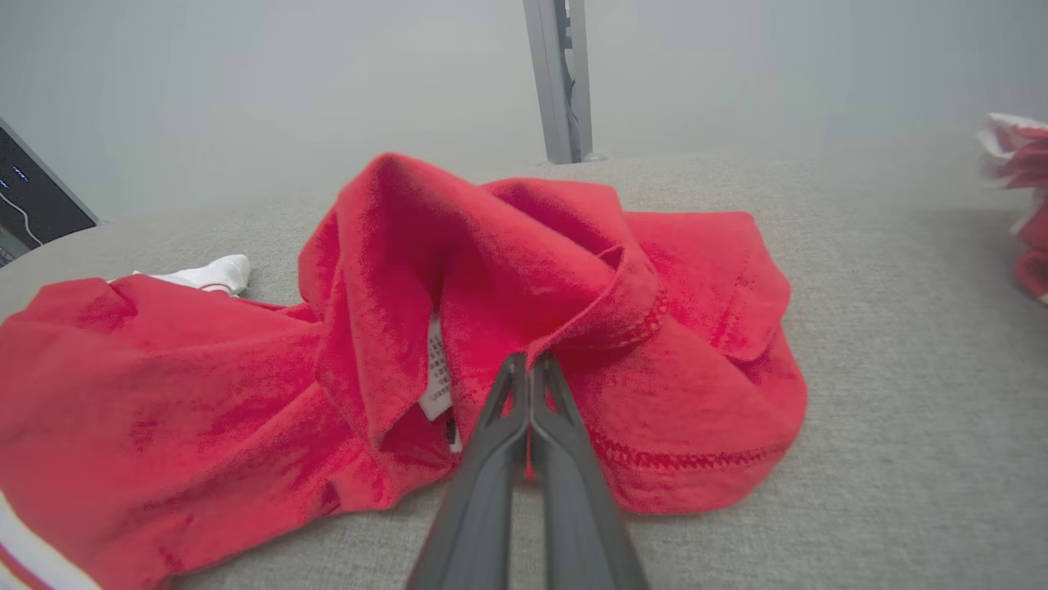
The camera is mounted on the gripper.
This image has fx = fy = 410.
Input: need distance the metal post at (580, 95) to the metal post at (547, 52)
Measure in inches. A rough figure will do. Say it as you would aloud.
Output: Three inches
